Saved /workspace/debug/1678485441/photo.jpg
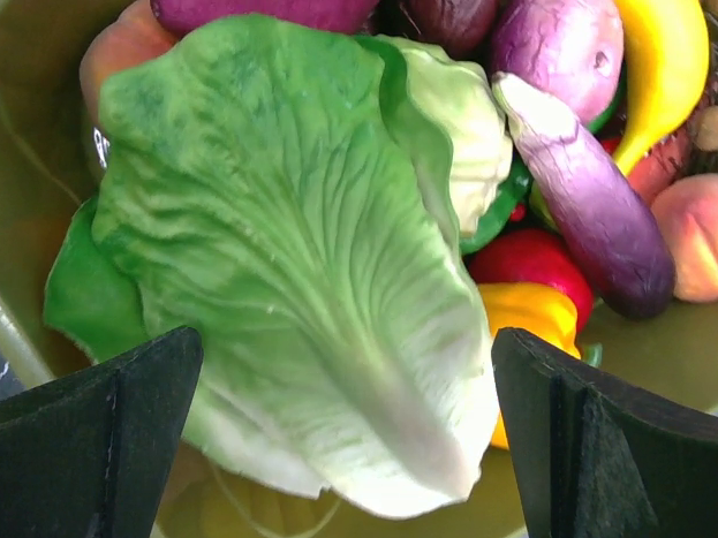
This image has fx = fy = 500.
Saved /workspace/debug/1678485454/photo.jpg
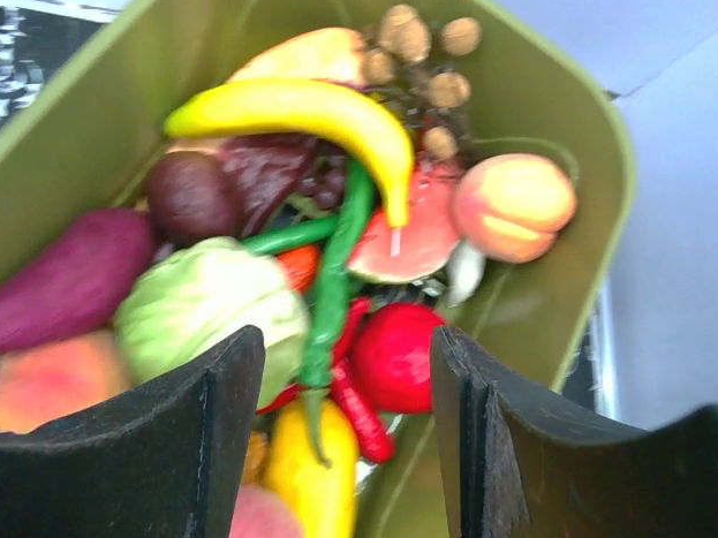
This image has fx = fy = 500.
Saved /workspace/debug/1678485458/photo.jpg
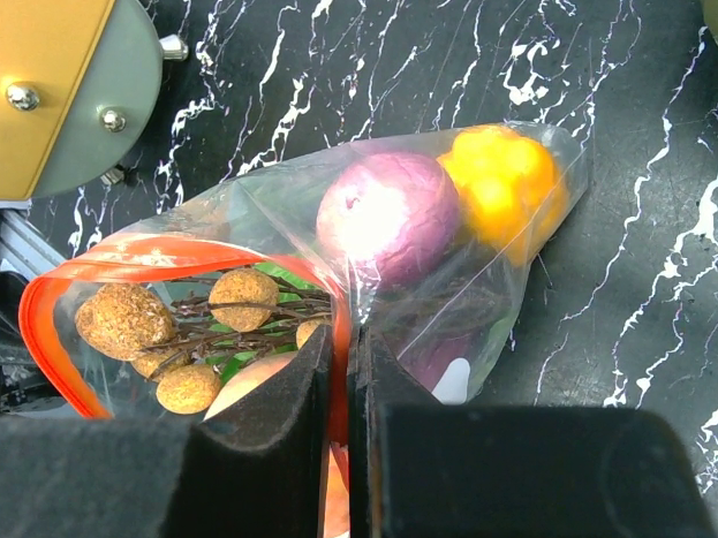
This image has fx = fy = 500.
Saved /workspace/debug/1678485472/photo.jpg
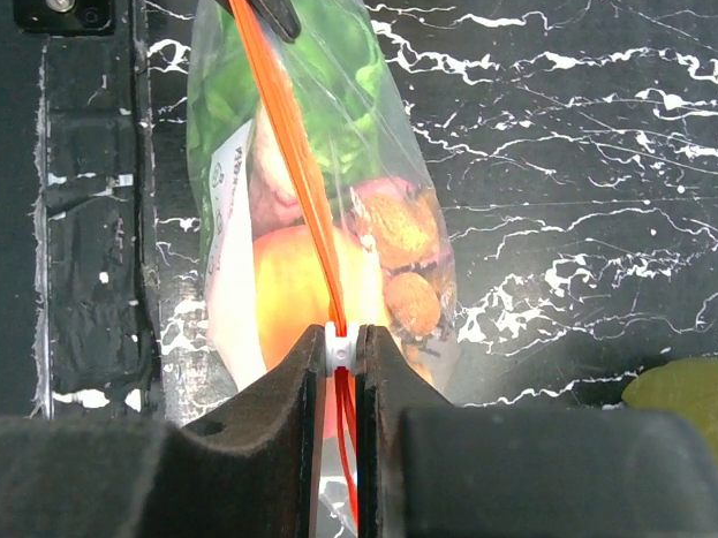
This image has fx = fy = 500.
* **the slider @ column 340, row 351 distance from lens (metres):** 0.135
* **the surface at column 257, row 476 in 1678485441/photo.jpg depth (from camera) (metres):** 0.172
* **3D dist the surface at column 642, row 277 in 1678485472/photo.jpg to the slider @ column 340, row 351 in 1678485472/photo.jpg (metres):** 0.379
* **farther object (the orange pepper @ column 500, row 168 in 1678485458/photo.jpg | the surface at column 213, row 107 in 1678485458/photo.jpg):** surface at column 213, row 107 in 1678485458/photo.jpg
